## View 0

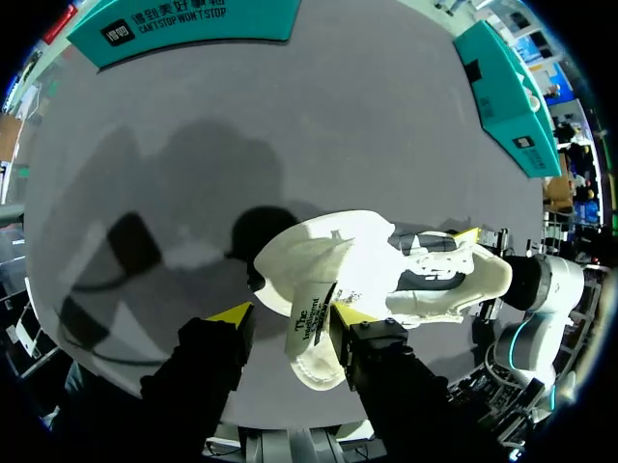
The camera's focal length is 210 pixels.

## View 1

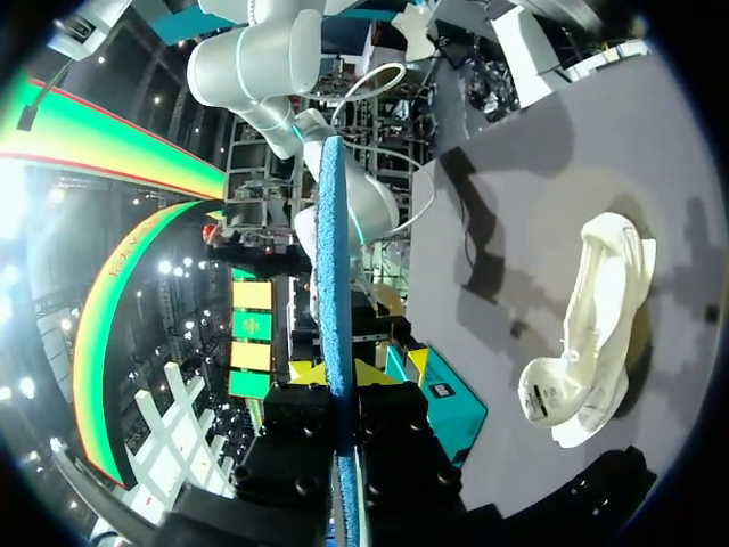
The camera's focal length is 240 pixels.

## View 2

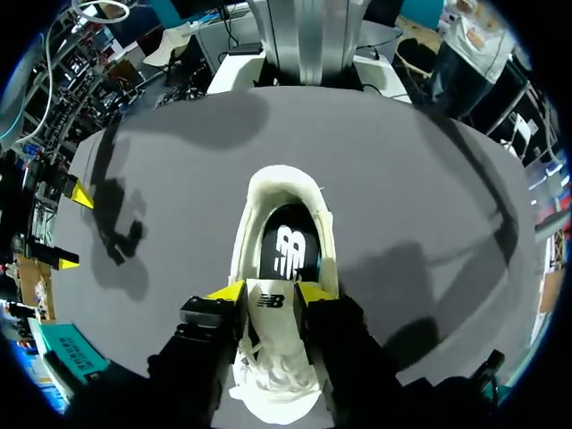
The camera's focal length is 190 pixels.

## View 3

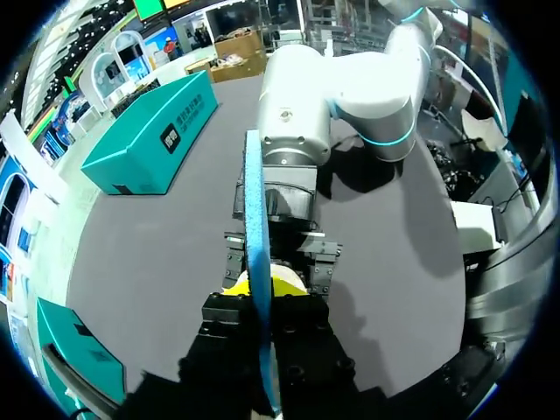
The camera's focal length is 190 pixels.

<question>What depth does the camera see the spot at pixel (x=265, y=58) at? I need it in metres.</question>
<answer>2.599</answer>
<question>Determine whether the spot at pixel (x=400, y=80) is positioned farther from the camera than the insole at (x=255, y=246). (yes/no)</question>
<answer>yes</answer>
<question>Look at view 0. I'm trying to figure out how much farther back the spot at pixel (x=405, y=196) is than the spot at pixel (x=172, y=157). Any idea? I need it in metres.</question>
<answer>0.045</answer>
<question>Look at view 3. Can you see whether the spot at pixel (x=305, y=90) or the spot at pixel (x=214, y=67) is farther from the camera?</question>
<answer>spot at pixel (x=214, y=67)</answer>
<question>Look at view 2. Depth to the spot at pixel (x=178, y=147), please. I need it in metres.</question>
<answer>0.277</answer>
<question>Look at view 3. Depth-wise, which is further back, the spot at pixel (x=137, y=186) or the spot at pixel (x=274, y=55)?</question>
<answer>spot at pixel (x=137, y=186)</answer>
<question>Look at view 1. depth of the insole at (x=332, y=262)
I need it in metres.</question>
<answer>0.073</answer>
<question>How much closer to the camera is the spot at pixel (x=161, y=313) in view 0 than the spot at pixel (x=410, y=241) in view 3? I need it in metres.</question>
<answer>0.042</answer>
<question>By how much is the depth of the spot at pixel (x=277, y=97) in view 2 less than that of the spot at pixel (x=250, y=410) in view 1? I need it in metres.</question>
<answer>5.948</answer>
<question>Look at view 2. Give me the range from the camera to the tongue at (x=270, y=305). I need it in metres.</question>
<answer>0.123</answer>
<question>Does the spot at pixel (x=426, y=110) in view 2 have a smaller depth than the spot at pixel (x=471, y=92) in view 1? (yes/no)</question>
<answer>yes</answer>
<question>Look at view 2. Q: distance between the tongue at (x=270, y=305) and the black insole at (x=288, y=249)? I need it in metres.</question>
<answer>0.065</answer>
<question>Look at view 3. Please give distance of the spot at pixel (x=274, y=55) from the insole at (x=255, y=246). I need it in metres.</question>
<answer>0.278</answer>
